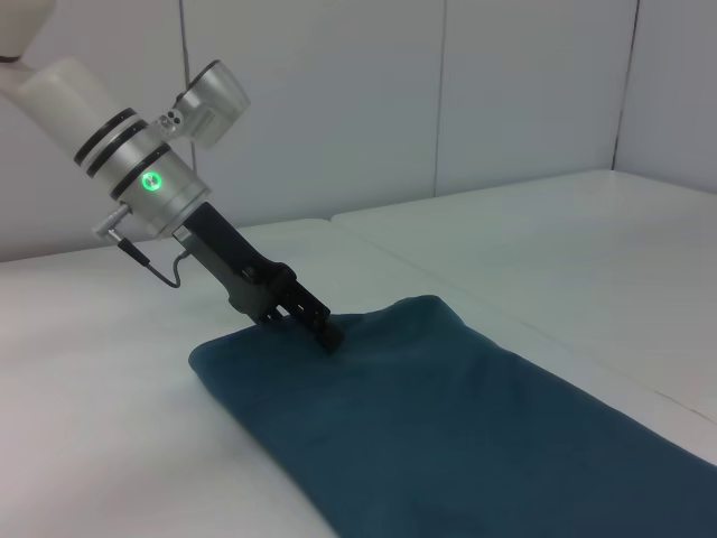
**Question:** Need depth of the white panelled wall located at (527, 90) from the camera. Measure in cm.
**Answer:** 112.4 centimeters.

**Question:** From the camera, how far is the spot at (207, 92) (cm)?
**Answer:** 55.1 centimeters.

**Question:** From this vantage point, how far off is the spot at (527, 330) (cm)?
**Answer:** 64.2 centimeters.

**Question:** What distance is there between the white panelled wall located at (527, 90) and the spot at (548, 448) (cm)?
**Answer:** 79.5 centimeters.

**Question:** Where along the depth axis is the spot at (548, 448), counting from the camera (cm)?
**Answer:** 46.3 centimeters.

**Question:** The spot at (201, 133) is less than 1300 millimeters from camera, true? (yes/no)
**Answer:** Yes.

